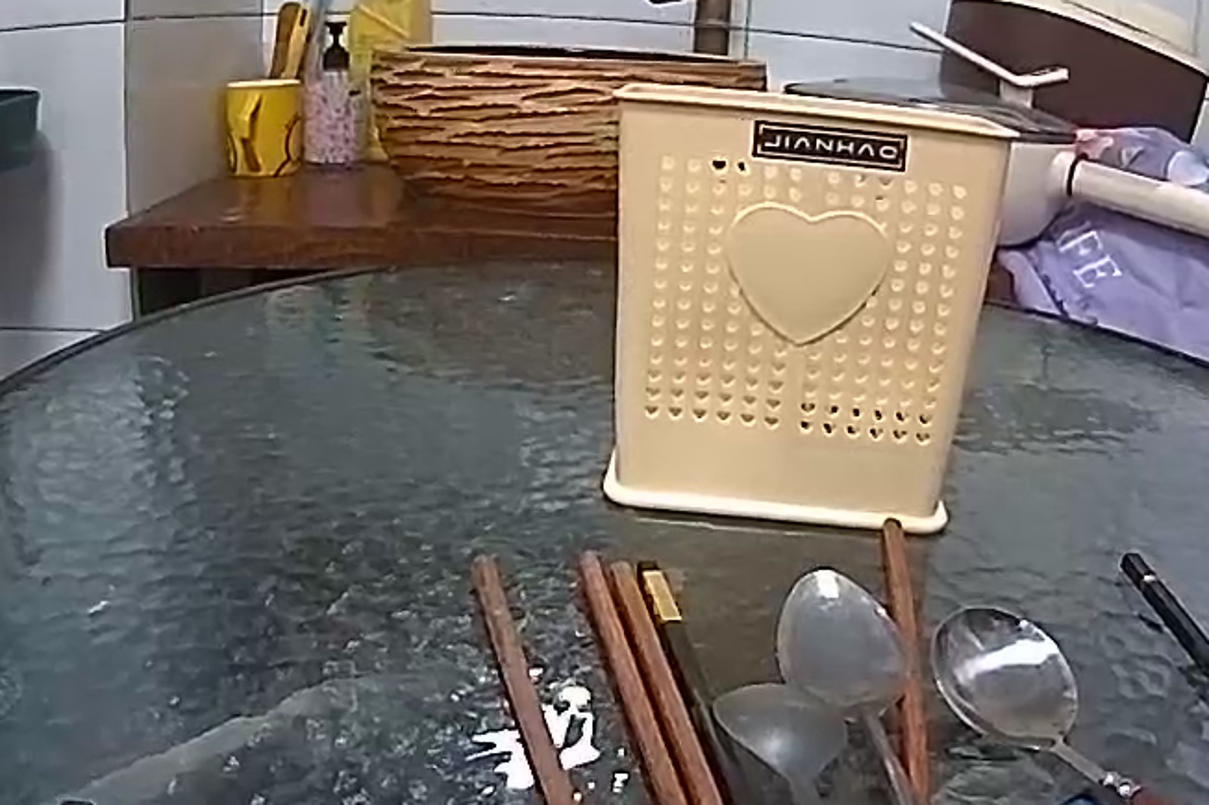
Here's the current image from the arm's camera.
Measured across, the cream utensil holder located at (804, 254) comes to 5.1 inches.
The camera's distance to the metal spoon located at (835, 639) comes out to 12.6 inches.
